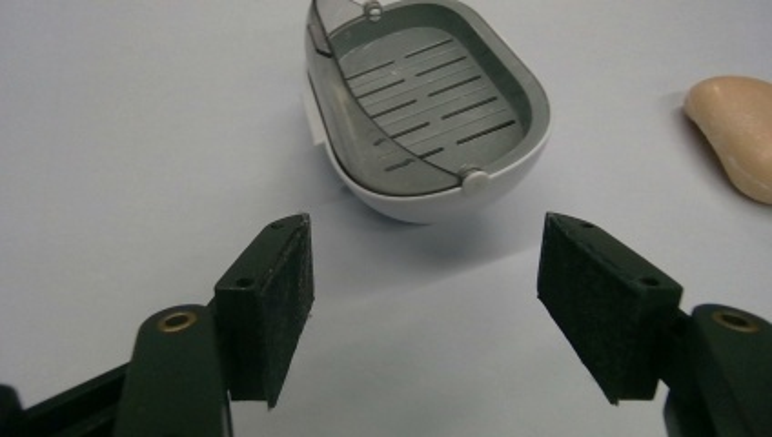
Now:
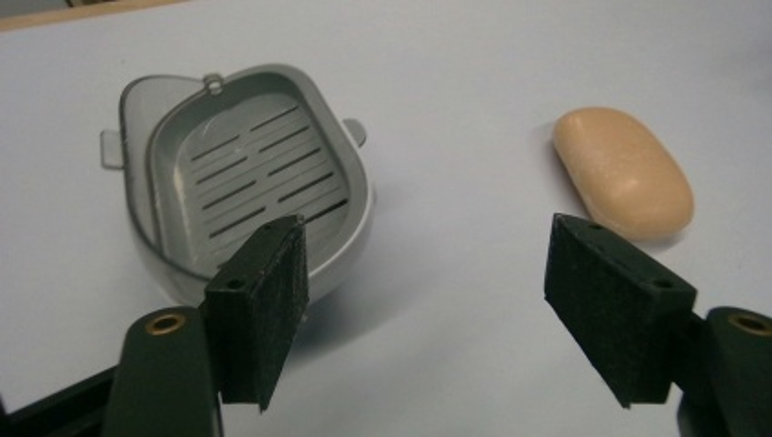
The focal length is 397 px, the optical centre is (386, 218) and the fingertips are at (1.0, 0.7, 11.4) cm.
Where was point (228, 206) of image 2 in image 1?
[391, 119]
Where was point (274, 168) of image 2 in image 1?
[433, 90]
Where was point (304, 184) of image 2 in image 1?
[467, 106]
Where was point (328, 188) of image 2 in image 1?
[493, 110]
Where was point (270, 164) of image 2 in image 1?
[429, 87]
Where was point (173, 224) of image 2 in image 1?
[342, 128]
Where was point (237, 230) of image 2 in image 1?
[402, 140]
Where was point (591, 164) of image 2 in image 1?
[739, 126]
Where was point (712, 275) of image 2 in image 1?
out of view
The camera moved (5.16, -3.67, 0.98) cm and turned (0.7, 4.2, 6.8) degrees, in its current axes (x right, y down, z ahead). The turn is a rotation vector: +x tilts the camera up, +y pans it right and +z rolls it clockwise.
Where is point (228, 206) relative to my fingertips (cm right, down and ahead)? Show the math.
In image 1: (391, 119)
Lens distortion: small
Corrected for the turn = (391, 119) rotated by (-0.7, -4.2, -6.8) degrees = (350, 126)
Parallax in x = 350 - 228 = 122 px
Pixels from centre = 350 - 386 = -36 px
Depth = (focal length * move right - pixels from centre * move ahead) / parallax = (397 * 5.16 - (-36) * 0.98) / 122 = (2048.52 - (-35.28)) / 122 = 2083.8 / 122 = 17.1 cm
Right of the camera = (x - centre x) * depth / focal length = (228 - 386) * 17.1 / 397 = -6.8 cm
Down from the camera = (y - centre y) * depth / focal length = (206 - 218) * 17.1 / 397 = -0.5 cm
Offset = (right, down, depth) - fingertips = (-6.8, -0.5, 17.1) - (1.0, 0.7, 11.4) = (-7.8, -1.2, 5.7) cm
Between the fingers? no
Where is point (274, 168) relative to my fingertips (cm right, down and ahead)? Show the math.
In image 1: (433, 90)
Lens distortion: small
Corrected for the turn = (433, 90) rotated by (-0.7, -4.2, -6.8) degrees = (389, 93)
Parallax in x = 389 - 274 = 115 px
Pixels from centre = 389 - 386 = 3 px
Depth = (focal length * move right - pixels from centre * move ahead) / parallax = (397 * 5.16 - 3 * 0.98) / 115 = (2048.52 - 2.94) / 115 = 2045.58 / 115 = 17.8 cm
Right of the camera = (x - centre x) * depth / focal length = (274 - 386) * 17.8 / 397 = -5.0 cm
Down from the camera = (y - centre y) * depth / focal length = (168 - 218) * 17.8 / 397 = -2.2 cm
Offset = (right, down, depth) - fingertips = (-5.0, -2.2, 17.8) - (1.0, 0.7, 11.4) = (-6.0, -2.9, 6.4) cm
Between the fingers? no
